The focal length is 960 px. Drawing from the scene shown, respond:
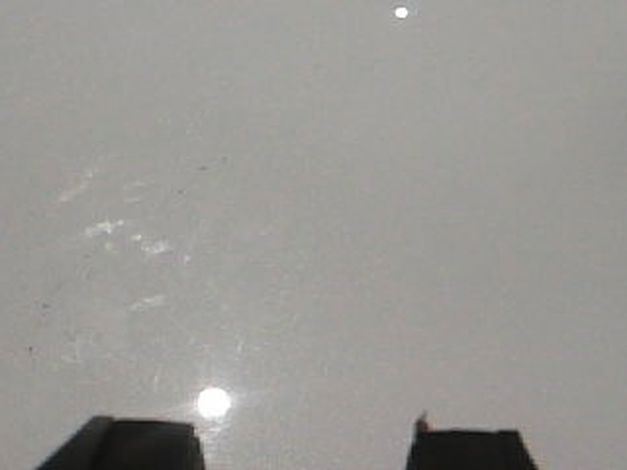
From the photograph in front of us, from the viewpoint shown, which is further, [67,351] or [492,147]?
[492,147]

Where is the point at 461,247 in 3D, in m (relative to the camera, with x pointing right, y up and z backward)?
(0.064, -0.006, -0.416)

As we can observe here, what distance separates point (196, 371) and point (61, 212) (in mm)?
103

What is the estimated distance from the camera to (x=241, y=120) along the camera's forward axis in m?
0.464

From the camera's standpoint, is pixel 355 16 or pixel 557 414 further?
pixel 355 16

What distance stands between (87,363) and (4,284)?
0.054m

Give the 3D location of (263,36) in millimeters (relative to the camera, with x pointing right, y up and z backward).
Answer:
(-26, 104, -506)

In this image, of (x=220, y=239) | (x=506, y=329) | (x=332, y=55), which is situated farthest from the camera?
(x=332, y=55)

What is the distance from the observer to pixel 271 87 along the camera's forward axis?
1.576ft

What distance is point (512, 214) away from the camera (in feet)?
1.410

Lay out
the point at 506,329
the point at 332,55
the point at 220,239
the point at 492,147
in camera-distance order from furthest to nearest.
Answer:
the point at 332,55
the point at 492,147
the point at 220,239
the point at 506,329

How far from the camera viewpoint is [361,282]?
40.2cm

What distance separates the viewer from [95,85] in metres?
0.476

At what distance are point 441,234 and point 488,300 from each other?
0.130 feet

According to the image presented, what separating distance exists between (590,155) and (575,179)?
19 millimetres

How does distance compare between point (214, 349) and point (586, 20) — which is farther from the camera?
point (586, 20)

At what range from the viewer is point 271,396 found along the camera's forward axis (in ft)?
1.197

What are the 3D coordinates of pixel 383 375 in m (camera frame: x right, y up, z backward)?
(0.027, -0.055, -0.373)

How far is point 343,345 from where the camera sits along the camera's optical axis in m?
0.381

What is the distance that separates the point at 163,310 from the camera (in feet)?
1.277

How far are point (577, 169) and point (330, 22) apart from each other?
0.155m

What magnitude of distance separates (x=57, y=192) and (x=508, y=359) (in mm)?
209

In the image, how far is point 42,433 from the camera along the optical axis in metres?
0.351
